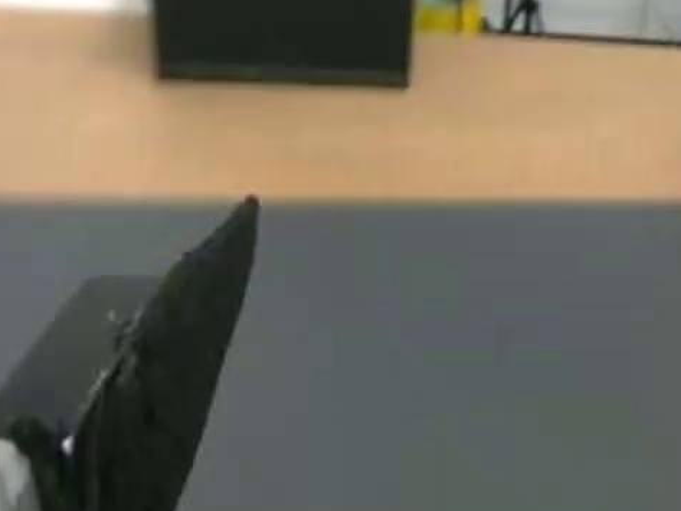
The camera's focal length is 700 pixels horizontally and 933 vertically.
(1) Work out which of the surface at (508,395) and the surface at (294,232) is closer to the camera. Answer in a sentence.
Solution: Pretty sure it's the surface at (508,395).
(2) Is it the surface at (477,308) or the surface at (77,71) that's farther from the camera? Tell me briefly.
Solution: the surface at (77,71)
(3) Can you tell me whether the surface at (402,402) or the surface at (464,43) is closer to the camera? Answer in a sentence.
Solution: That's the surface at (402,402).
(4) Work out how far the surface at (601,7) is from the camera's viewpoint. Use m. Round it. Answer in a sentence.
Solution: The depth is 2.88 m.
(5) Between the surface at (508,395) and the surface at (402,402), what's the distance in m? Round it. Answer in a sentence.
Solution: My estimate is 0.05 m.
